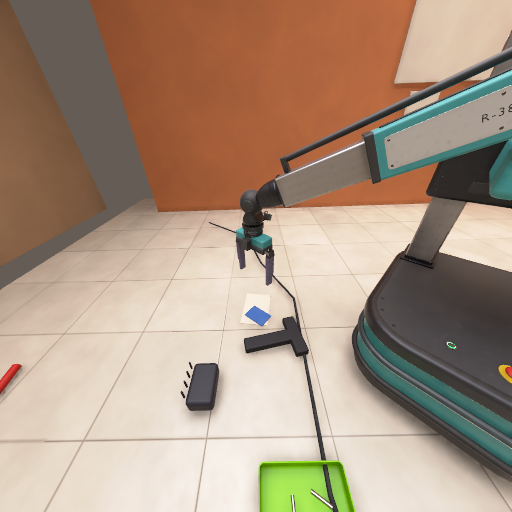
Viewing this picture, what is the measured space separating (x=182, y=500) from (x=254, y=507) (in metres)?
0.164

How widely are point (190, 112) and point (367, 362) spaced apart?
77.71 inches

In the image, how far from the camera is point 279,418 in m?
0.556

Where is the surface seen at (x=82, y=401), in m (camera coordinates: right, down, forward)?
(-0.547, 0.459, 0.607)

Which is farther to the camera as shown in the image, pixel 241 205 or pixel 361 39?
pixel 361 39

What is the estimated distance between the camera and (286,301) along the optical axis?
929 millimetres

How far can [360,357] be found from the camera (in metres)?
0.592

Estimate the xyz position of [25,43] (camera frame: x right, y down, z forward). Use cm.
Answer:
(-171.5, -158.1, 143.3)

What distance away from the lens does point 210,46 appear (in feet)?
4.439

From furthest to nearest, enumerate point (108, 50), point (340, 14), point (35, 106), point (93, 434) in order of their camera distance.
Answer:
point (35, 106) → point (108, 50) → point (340, 14) → point (93, 434)

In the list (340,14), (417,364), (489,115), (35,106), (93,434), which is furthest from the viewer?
(35,106)

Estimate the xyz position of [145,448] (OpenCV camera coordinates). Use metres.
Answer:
(-0.294, 0.512, 0.512)

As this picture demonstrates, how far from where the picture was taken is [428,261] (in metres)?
0.680

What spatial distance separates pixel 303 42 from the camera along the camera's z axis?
1345mm

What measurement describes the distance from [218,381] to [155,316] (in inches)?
17.01

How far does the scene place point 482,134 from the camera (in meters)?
0.309

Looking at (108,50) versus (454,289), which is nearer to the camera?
(454,289)

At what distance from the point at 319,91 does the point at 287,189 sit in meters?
1.557

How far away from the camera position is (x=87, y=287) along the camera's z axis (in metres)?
1.059

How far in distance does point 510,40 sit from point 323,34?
4.592 ft

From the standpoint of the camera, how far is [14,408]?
0.597 meters

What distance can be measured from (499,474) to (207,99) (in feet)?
7.312
